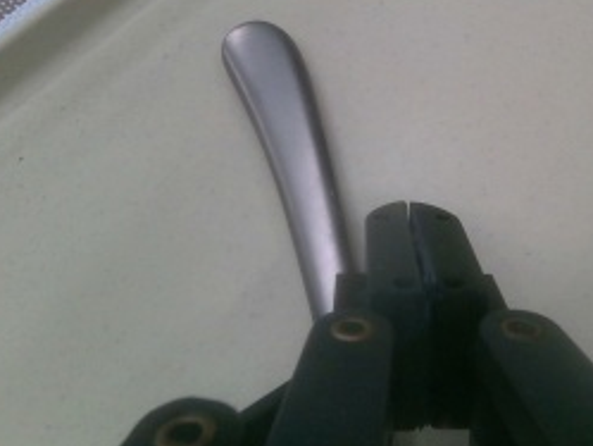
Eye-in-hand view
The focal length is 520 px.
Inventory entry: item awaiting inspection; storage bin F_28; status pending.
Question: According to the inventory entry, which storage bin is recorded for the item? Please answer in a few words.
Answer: Storage bin F_28

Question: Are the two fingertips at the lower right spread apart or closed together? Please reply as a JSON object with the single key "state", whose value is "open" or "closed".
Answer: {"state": "closed"}

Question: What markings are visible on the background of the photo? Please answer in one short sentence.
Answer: The background has faint, small speckles.

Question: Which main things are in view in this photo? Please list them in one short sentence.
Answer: A smooth silver-coloured metal handle, a black gripper and a pale surface are in view.

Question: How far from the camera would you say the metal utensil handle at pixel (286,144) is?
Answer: 4.9 inches

